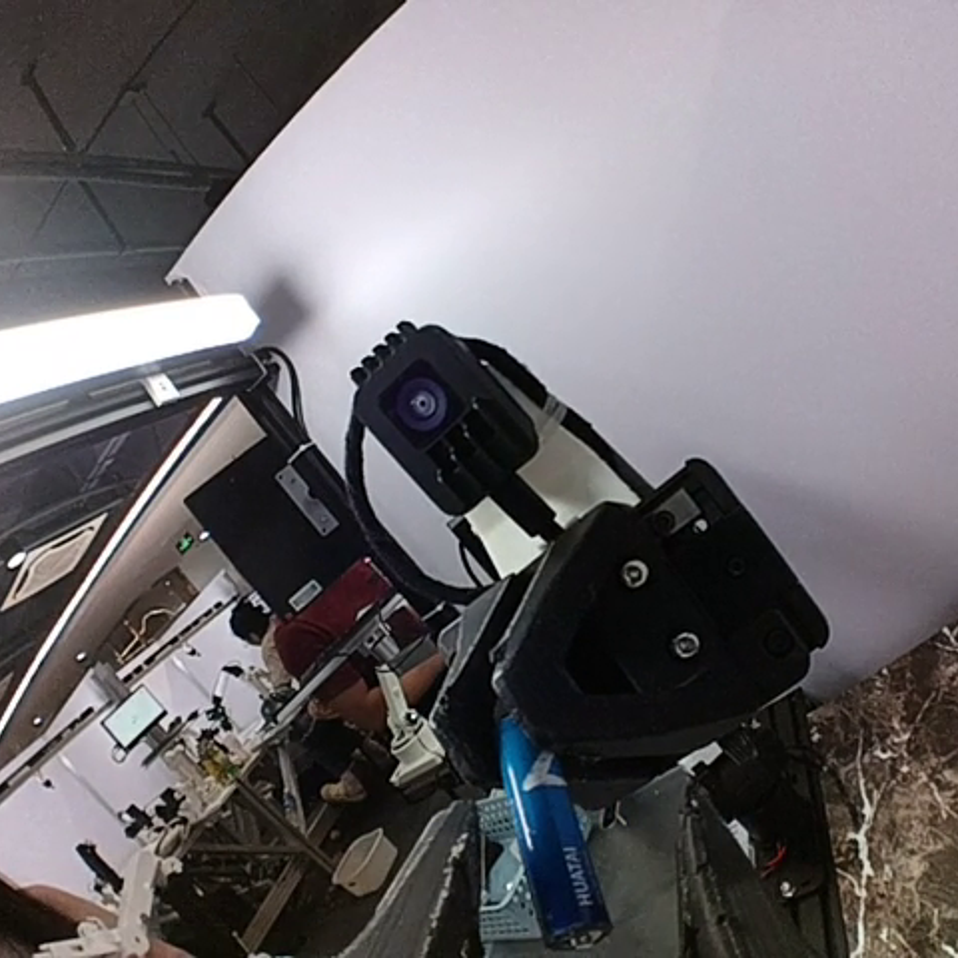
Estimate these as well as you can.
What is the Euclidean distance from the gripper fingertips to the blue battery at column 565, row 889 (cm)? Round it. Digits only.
1
